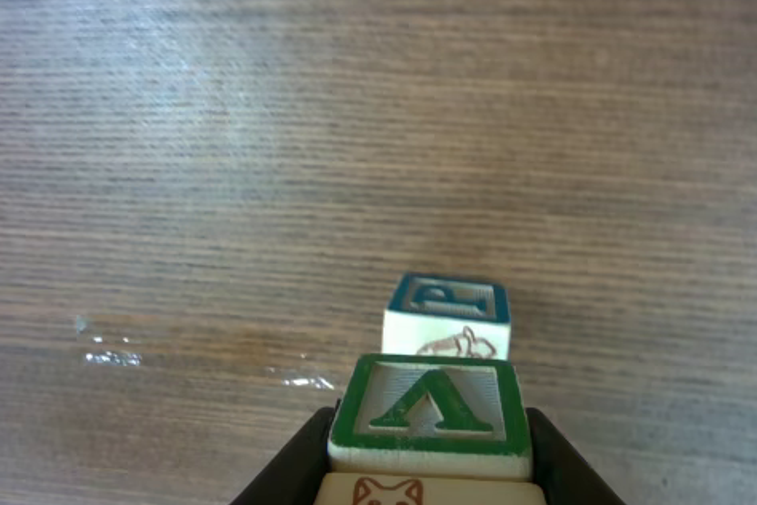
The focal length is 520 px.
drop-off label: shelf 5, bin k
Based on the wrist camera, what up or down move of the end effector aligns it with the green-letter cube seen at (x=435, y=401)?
up 1.0 centimetres

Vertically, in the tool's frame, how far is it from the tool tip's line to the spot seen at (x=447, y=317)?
up 0.3 centimetres

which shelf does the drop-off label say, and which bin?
shelf 5, bin k

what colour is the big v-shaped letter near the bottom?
green

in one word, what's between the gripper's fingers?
block

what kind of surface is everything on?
a brown wood-grain surface

